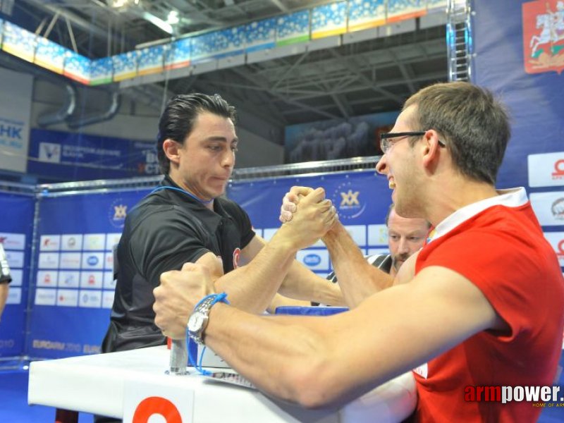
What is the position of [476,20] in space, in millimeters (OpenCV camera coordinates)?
(1316, -1287, 3060)

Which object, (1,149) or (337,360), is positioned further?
(1,149)

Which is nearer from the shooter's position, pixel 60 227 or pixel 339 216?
pixel 339 216

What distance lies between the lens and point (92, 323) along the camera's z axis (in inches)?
226

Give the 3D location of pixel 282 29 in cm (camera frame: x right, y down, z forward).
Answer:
(1, -316, 800)

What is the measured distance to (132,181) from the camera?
5.67 meters

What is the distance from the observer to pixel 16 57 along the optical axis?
839 cm

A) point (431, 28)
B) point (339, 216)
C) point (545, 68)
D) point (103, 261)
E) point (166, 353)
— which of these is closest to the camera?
point (166, 353)

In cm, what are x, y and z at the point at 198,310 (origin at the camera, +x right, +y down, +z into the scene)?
(-16, 19, 91)

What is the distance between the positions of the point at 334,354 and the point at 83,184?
597cm

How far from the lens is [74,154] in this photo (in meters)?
10.5

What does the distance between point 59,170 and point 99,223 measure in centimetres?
519

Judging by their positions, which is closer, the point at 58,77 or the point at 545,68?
the point at 545,68

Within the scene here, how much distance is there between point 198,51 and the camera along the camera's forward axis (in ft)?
29.1

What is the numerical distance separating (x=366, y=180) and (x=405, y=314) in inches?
143

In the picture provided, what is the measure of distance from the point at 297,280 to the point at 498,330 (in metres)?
1.31

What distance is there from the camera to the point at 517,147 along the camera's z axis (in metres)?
2.92

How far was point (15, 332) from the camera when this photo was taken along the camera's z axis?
6.11 metres

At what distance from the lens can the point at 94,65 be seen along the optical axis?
385 inches

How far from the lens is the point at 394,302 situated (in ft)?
2.48

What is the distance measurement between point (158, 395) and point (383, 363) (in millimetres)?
425

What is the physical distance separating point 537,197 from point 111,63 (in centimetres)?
897

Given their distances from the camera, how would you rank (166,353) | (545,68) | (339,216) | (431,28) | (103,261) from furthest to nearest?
1. (431,28)
2. (103,261)
3. (339,216)
4. (545,68)
5. (166,353)
